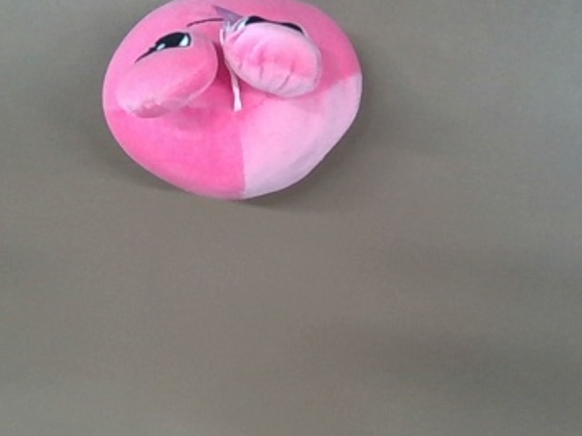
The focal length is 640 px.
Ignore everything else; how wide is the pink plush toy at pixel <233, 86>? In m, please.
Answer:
0.164 m.
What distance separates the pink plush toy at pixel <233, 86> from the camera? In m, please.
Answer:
0.375 m.
